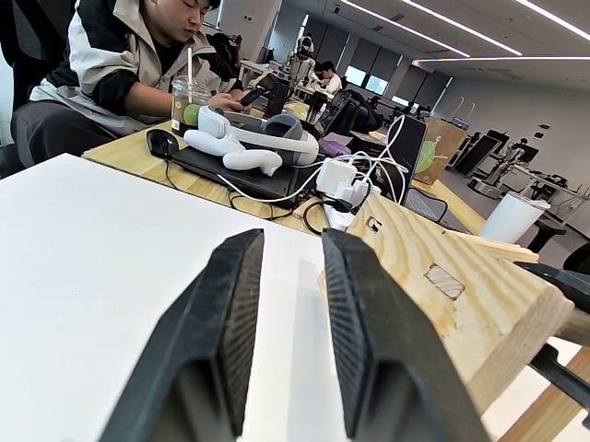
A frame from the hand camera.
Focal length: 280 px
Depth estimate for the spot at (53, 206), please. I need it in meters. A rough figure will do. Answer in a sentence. Relative to the camera, the spot at (53, 206) sits at a depth of 0.37 meters.
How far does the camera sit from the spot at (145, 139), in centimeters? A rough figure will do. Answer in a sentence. Measured from the camera, the spot at (145, 139) is 66 centimeters away.
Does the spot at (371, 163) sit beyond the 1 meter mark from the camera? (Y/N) N
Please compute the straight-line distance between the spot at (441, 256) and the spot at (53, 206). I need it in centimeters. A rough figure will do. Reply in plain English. Straight-line distance, the spot at (441, 256) to the spot at (53, 206): 46 centimeters.
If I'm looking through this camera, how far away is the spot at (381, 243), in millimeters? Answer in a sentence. From the viewpoint of this photo, the spot at (381, 243) is 251 millimeters away.
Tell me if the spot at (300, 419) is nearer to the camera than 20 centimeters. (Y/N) N
